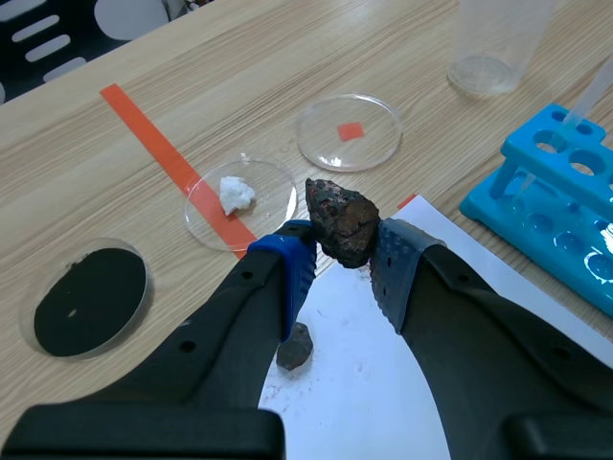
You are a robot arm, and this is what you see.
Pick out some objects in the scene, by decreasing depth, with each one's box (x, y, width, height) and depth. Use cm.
- orange tape strip: [337, 123, 27, 19]; 33.2 cm
- petri dish: [296, 94, 106, 78]; 33.2 cm
- petri dish: [184, 158, 114, 94]; 29.9 cm
- clear plastic cup: [447, 0, 109, 95]; 29.6 cm
- orange tape strip: [101, 84, 155, 162]; 28.8 cm
- white cotton piece: [219, 176, 37, 40]; 28.8 cm
- black powder: [34, 248, 113, 108]; 26.6 cm
- petri dish: [19, 239, 133, 121]; 26.4 cm
- blue test tube rack: [460, 104, 153, 212]; 26.2 cm
- white paper sheet: [260, 196, 353, 264]; 21.9 cm

